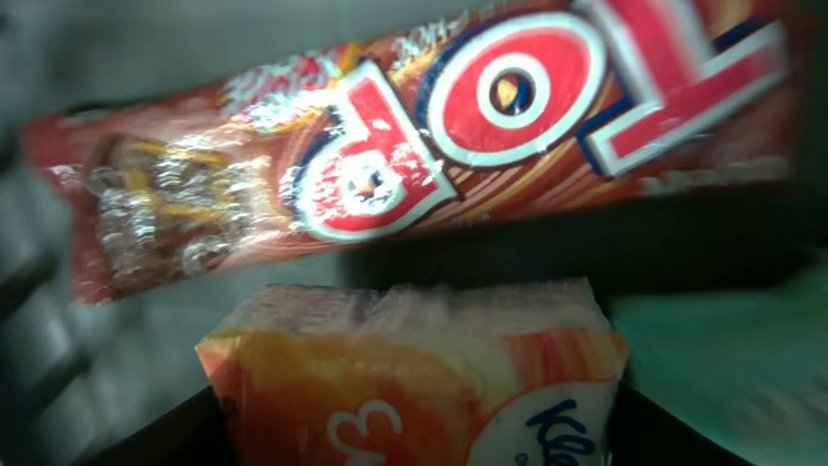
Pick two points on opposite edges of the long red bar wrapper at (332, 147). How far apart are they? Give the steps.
Real size ≈ 15.9 cm
Endpoints: (64, 195), (795, 65)
Size in the image = √((795 − 64)² + (195 − 65)²) = 742 px
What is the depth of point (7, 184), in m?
0.120
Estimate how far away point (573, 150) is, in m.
0.077
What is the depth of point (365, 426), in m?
0.067
